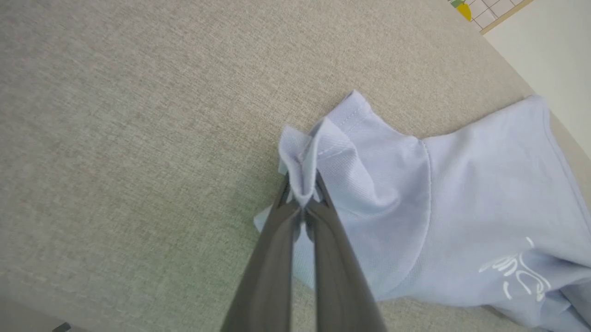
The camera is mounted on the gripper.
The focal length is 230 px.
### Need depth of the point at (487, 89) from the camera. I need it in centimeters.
25.2 centimeters.

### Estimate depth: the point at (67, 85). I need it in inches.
4.2 inches.

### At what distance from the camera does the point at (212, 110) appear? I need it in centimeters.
12.9 centimeters.

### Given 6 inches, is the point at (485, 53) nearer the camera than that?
Nope.

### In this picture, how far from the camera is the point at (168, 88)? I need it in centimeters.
12.3 centimeters.

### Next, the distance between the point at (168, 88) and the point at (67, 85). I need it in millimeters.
47 millimeters.

